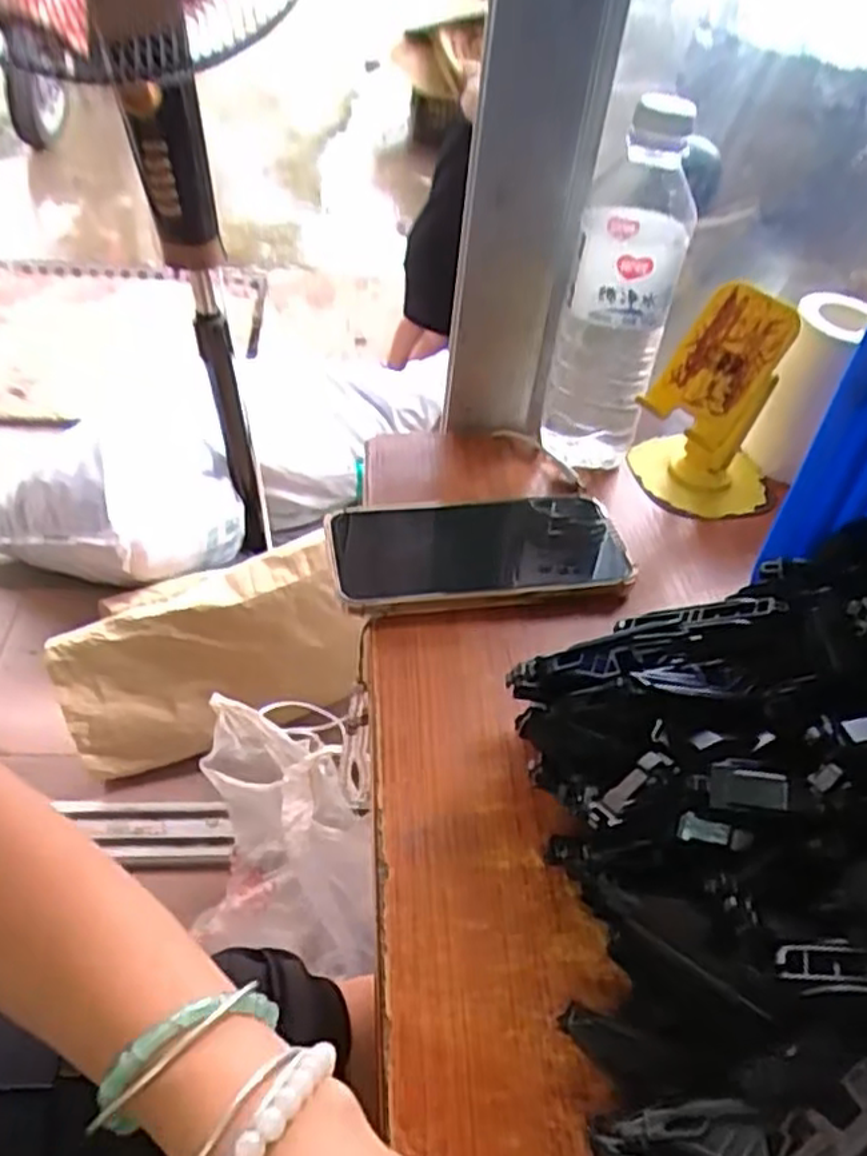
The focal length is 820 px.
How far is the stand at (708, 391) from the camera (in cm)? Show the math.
Endpoints: (734, 282), (690, 518)
Real span: about 15.3 cm
Span in the image = sqrt((734 - 690)^2 + (518 - 282)^2) = 240 px
Distance from the camera = focal length * real span / span in the image = 820 * 15.3 / 240 = 52.3 cm
